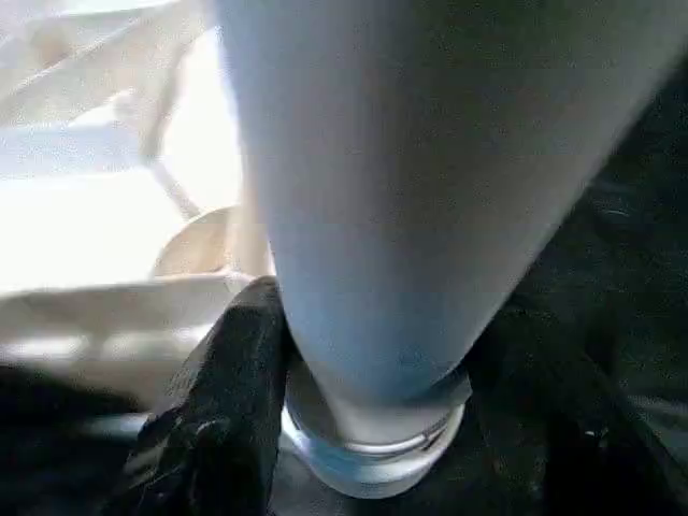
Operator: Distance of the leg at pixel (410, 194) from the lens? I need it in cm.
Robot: 4.8 cm
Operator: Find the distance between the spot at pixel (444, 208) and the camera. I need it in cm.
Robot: 4.9 cm
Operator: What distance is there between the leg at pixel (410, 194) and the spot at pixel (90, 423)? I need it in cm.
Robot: 17.3 cm
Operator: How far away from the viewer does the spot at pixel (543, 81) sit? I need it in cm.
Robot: 4.0 cm
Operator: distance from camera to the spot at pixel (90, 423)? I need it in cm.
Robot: 16.4 cm
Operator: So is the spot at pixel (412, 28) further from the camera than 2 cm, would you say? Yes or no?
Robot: yes
